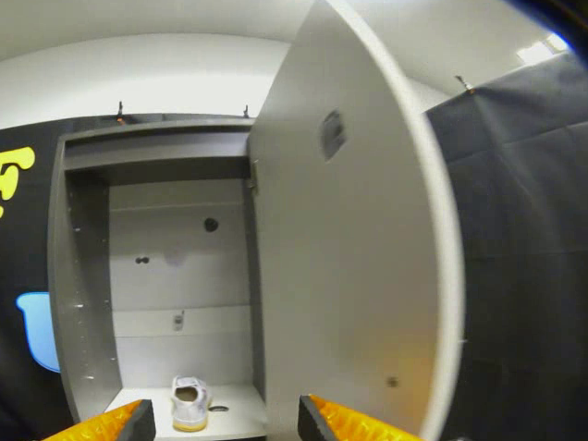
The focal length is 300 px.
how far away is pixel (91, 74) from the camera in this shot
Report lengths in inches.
~33.9 in
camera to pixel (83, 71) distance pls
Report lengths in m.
~0.852 m
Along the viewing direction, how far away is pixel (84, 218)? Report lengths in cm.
~48.7 cm
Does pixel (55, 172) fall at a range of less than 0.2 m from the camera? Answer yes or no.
No
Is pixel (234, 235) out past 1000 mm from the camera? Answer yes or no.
No
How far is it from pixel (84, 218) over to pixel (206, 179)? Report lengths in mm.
~336 mm
